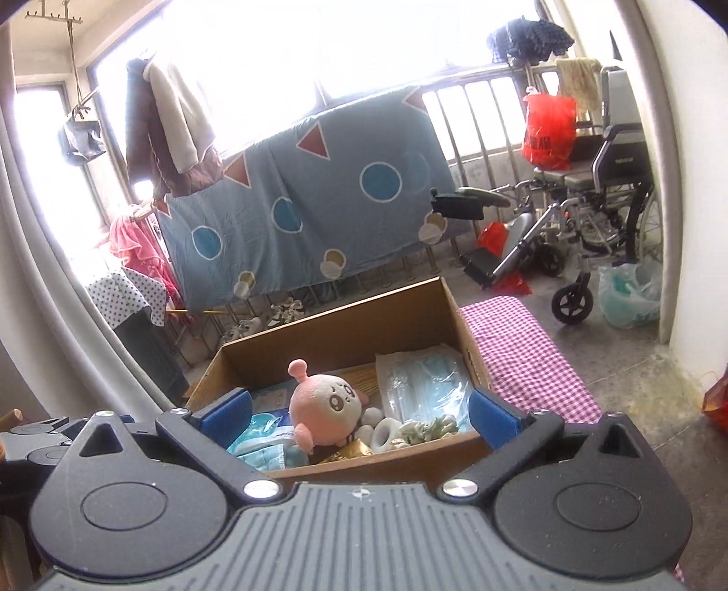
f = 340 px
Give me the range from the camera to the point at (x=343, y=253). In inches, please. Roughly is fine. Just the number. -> 71
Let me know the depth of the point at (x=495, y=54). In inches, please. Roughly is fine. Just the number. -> 40
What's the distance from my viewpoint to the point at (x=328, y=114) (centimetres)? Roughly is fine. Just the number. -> 146
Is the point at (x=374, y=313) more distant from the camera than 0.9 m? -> No
